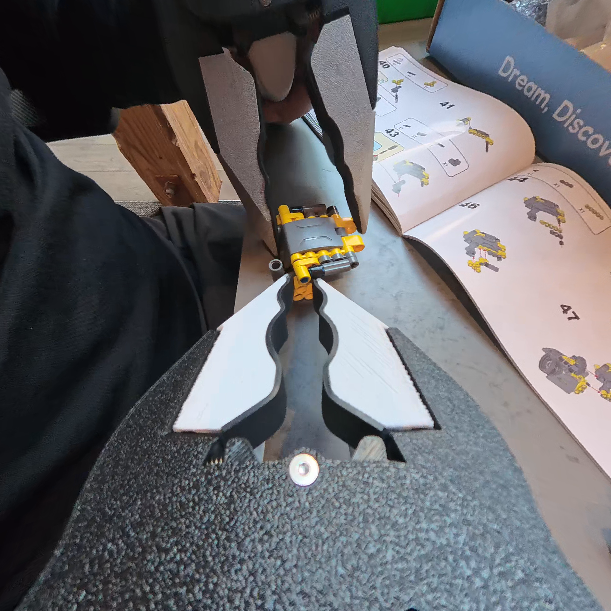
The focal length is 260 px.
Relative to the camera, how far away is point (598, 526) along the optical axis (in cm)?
12.5

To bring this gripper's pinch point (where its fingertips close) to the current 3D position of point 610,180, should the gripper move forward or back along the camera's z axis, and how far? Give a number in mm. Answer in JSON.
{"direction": "forward", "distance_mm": 23}

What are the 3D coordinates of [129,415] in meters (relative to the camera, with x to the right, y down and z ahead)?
(-0.045, 0.028, 0.066)

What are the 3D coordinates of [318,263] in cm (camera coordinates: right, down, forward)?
(0.8, -2.4, 14.8)

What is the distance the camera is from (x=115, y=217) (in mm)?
207

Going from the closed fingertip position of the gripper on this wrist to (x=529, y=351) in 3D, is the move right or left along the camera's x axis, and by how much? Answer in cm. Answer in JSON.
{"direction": "right", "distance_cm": 13.3}

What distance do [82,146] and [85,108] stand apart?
139.4cm

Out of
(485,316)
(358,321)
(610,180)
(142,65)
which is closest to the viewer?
(358,321)

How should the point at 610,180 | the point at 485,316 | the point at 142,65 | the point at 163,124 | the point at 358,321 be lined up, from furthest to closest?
the point at 163,124, the point at 142,65, the point at 610,180, the point at 485,316, the point at 358,321

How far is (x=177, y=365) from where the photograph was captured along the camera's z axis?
80 mm

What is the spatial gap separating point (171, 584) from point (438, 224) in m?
0.205

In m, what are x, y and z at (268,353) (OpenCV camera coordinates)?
(-0.012, 0.016, 0.085)

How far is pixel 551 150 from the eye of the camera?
0.648ft

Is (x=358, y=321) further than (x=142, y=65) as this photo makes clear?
No

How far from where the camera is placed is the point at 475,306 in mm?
156

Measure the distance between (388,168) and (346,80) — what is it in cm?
7.3

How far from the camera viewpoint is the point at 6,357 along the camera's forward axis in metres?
0.122

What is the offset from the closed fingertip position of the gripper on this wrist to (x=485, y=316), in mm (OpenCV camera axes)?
(109, 21, 1)

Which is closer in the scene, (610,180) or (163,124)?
(610,180)

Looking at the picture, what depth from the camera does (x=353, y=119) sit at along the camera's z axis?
5.35 inches

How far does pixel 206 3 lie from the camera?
0.374 ft

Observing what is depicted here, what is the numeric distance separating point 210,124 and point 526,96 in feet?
0.776

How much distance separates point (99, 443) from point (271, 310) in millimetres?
147

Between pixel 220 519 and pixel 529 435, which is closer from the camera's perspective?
pixel 220 519

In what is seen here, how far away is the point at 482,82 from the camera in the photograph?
0.219 m

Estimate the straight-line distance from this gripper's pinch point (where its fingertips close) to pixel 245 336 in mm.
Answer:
69

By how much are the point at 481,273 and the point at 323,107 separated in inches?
5.22
